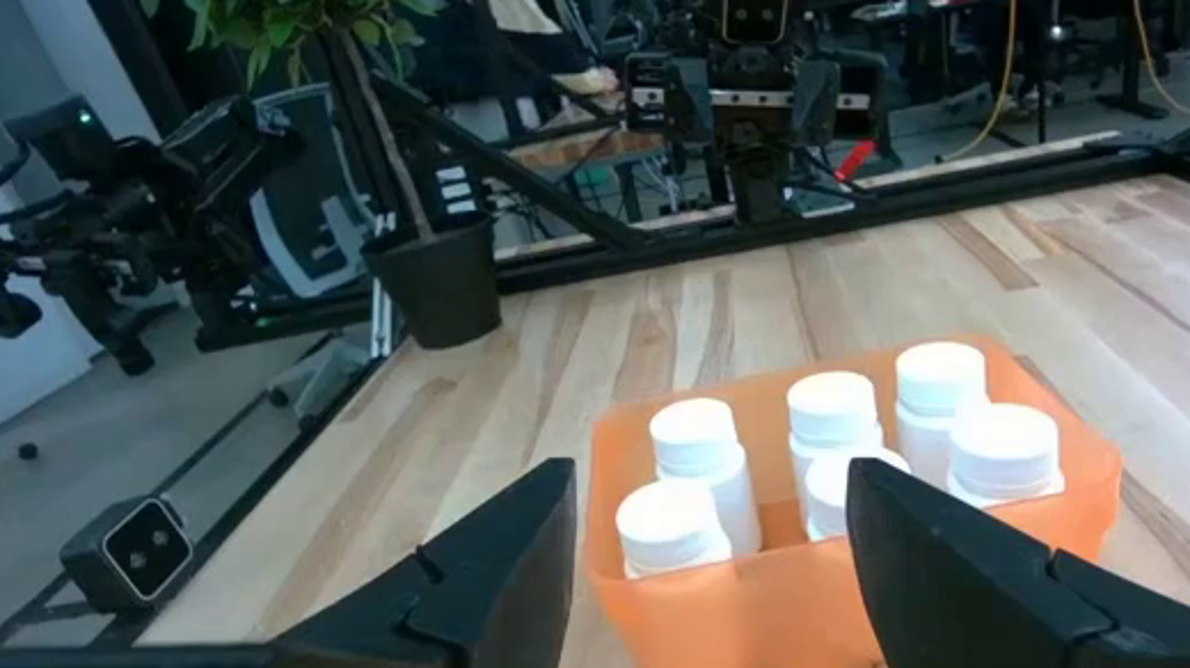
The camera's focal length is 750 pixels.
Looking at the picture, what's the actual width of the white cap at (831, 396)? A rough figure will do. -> 3 cm
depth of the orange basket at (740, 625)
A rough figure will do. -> 25 cm
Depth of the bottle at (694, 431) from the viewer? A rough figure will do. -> 27 cm
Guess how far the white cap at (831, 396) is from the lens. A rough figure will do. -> 26 cm
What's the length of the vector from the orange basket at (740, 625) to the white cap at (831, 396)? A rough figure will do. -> 9 cm
